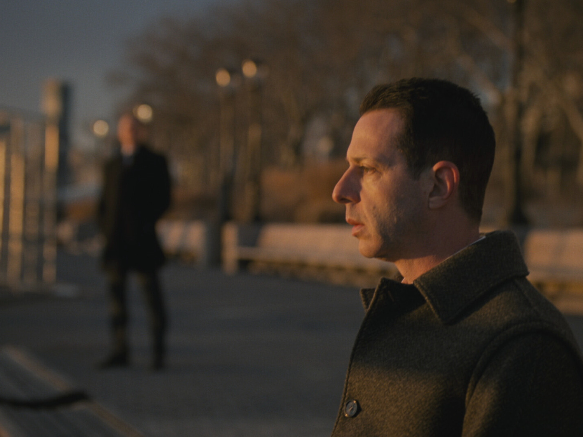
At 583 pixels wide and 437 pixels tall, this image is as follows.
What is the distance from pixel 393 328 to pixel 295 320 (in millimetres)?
8429

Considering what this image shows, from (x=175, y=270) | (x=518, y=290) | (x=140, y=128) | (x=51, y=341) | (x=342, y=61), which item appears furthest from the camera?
(x=342, y=61)

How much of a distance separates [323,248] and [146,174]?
10376 millimetres

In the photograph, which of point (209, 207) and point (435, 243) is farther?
point (209, 207)

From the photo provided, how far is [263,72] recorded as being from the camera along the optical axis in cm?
2111

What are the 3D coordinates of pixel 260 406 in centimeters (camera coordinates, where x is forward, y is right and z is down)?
(539, -20, 120)

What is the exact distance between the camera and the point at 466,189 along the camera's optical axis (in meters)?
1.49

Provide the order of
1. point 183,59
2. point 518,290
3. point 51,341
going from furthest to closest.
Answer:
point 183,59
point 51,341
point 518,290

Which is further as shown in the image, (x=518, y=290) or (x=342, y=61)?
(x=342, y=61)

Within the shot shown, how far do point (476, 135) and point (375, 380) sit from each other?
0.47 m

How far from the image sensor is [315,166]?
30692 millimetres

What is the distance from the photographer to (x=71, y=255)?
85.0 feet

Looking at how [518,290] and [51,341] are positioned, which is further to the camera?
[51,341]

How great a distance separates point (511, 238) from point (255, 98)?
1962 cm

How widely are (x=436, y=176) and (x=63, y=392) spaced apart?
294 cm

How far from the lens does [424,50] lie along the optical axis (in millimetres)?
29955

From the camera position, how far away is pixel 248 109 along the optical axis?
42.2 meters

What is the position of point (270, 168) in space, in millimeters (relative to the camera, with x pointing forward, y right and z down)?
(37433, -919, -2203)

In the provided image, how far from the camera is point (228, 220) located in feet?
70.3

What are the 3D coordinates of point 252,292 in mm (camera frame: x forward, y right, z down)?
(13594, -627, 1193)

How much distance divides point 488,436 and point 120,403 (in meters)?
4.53

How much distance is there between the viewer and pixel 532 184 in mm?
26132

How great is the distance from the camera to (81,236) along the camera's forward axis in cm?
3321
